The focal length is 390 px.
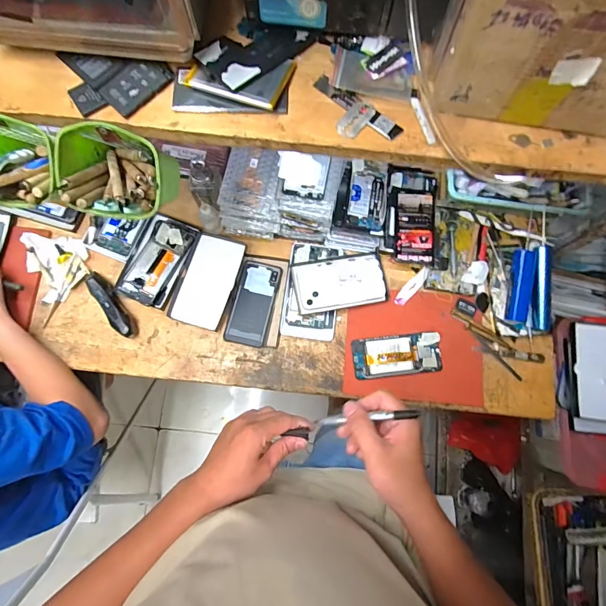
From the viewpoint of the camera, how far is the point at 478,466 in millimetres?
1168

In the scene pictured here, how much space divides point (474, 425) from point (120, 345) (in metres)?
0.98

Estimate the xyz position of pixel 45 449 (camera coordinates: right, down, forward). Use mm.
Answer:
(-386, 219, 577)

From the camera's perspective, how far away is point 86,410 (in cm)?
67.6

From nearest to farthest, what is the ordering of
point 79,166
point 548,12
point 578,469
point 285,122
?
point 548,12 < point 285,122 < point 79,166 < point 578,469

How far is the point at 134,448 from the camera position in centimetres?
129.0

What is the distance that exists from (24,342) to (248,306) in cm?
39.4

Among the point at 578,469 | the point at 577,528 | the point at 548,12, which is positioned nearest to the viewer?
the point at 548,12

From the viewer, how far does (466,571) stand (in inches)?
14.15

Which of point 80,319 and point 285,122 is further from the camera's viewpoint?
point 80,319

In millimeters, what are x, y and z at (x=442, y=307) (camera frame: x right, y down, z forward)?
(261, 8, 721)

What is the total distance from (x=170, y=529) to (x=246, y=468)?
0.09 m

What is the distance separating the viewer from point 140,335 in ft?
2.33

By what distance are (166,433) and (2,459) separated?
83.3 centimetres

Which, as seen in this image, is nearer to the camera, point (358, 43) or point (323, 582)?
point (323, 582)

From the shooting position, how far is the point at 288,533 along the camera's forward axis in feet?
1.12

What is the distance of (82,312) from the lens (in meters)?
0.72

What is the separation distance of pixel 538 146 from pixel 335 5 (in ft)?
0.75

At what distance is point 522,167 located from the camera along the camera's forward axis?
14.40 inches

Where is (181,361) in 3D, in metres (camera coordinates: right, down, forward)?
(-0.221, 0.107, 0.704)

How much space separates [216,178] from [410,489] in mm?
576

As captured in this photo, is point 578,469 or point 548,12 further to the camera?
point 578,469

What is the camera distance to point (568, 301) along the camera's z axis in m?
0.84
